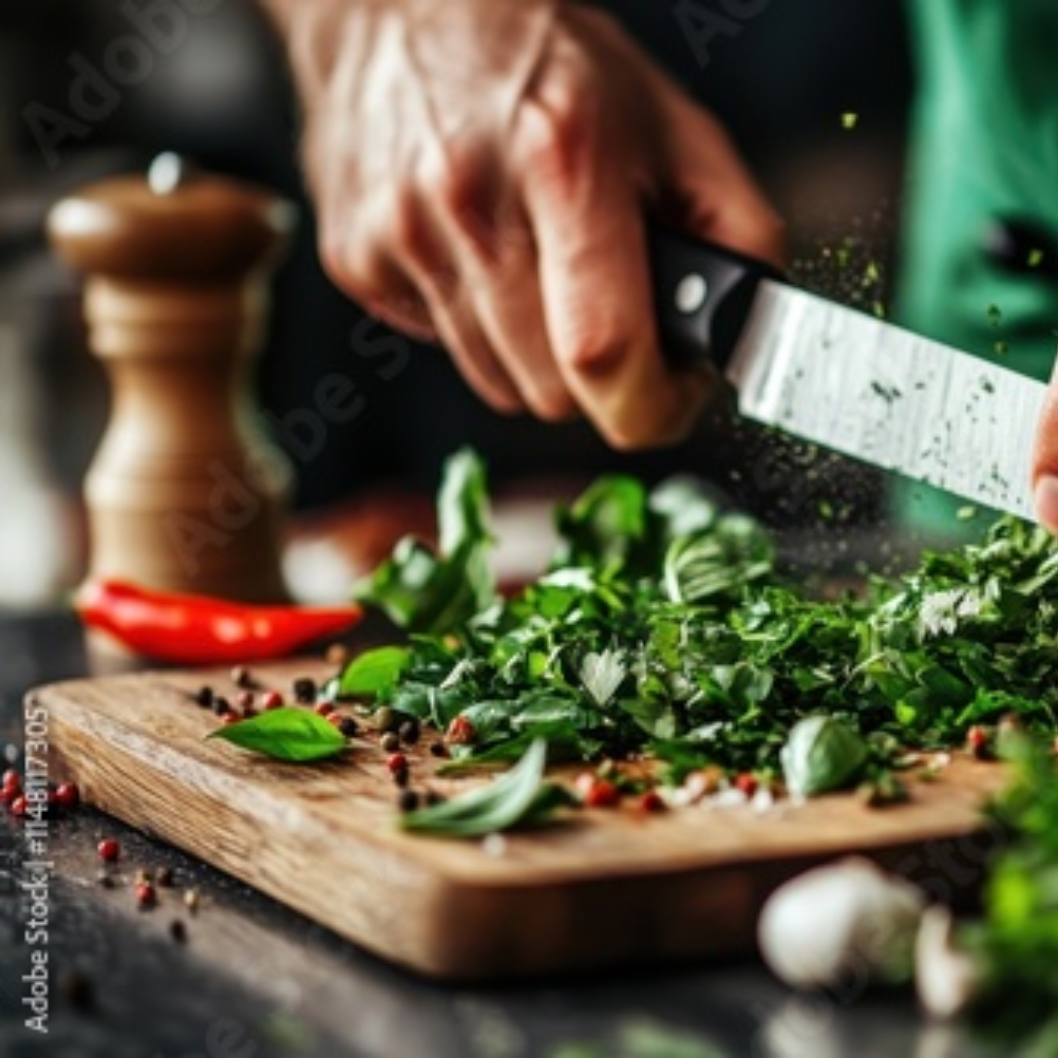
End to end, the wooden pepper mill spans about 15.6 cm.
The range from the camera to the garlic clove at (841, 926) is 78.2 cm.
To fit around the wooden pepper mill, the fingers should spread 5.0 cm.
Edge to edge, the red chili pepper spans 2.3 cm.
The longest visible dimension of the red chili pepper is 9.3 cm.
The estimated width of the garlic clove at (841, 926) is 3.0 cm.
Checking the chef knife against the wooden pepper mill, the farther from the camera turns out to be the wooden pepper mill.
